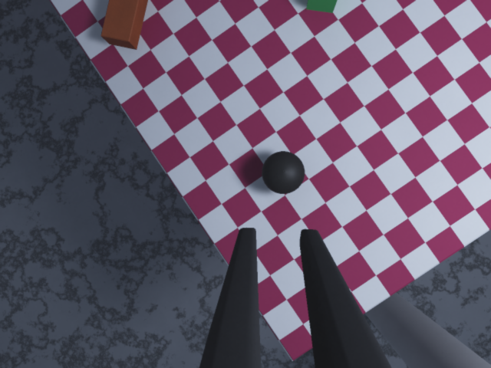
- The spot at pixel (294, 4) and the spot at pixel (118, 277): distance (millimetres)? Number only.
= 924
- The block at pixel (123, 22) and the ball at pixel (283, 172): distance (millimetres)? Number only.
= 226
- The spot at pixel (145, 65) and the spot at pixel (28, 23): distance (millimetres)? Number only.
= 954
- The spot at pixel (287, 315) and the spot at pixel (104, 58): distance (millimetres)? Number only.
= 339
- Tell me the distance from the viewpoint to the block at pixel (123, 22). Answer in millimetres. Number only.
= 393
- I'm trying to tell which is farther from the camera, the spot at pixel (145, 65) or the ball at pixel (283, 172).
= spot at pixel (145, 65)
